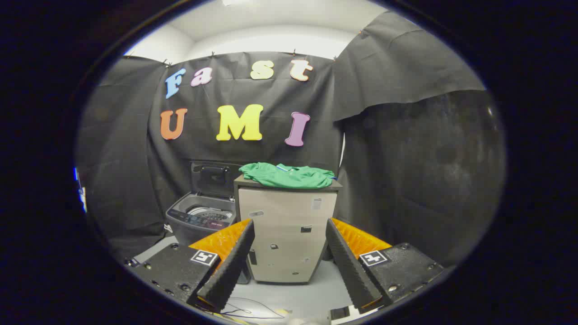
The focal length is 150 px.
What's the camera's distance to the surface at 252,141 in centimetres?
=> 104.3
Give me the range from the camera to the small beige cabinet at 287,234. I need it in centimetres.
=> 54.4
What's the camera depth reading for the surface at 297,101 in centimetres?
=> 102.9
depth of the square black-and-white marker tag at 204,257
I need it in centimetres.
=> 6.0
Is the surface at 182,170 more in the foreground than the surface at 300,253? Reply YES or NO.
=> NO
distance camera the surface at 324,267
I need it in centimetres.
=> 77.2
